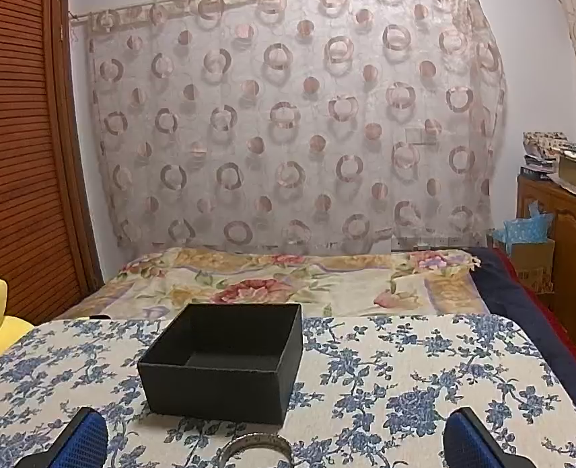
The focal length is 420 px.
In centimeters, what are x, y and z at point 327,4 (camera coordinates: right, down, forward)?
(21.5, -124.9, 198.7)

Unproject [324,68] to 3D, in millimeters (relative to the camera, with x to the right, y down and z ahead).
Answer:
(192, -888, 2083)

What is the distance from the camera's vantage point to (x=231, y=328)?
44.2cm

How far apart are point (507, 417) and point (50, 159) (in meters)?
1.473

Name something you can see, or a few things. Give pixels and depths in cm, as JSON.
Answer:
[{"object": "black box", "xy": [221, 372], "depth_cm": 31.7}]

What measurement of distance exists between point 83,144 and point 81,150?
0.128 ft

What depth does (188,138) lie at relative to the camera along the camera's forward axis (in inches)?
87.88

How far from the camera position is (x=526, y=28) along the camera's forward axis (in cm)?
187.1

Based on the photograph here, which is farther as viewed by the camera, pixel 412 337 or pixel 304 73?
pixel 304 73

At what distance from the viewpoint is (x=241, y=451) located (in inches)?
11.63

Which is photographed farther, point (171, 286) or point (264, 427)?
point (171, 286)

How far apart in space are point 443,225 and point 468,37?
3.517 feet

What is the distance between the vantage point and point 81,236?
1.455 m

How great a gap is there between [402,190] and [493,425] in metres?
1.990

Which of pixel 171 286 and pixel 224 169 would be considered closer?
pixel 171 286

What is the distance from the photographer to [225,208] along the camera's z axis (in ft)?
7.589

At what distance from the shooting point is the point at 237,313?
439mm

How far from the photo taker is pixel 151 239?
240.0 centimetres
